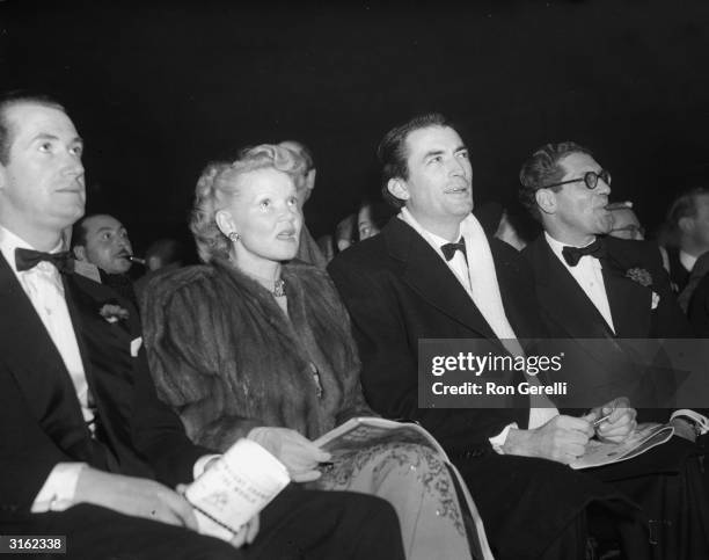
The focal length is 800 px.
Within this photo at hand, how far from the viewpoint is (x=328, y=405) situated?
303 centimetres

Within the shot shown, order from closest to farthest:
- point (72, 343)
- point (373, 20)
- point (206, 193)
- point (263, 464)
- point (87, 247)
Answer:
point (263, 464) < point (72, 343) < point (206, 193) < point (87, 247) < point (373, 20)

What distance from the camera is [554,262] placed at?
4105mm

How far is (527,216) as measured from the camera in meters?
5.40

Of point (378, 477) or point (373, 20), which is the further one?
point (373, 20)

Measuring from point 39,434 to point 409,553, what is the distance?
117 cm

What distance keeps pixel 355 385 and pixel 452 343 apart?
490 mm

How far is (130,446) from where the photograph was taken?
8.18 feet

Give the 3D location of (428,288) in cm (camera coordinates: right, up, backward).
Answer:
(32, -4, -346)

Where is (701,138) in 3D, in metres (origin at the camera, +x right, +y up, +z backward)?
(3.32, 1.35, -7.66)

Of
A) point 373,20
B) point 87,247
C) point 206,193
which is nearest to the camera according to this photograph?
point 206,193

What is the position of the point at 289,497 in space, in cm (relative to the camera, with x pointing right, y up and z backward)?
(-21, -71, -260)

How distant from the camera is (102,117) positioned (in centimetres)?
685

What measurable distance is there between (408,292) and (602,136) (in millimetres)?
4801

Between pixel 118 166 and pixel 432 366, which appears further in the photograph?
pixel 118 166

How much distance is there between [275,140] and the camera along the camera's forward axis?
7094 millimetres

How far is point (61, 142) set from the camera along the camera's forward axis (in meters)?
2.50

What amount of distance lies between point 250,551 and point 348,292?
133 centimetres

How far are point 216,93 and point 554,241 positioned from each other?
387 centimetres

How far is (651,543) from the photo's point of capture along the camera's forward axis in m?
3.26

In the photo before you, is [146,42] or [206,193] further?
[146,42]

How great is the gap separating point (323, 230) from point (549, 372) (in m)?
3.74

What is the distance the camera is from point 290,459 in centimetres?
250
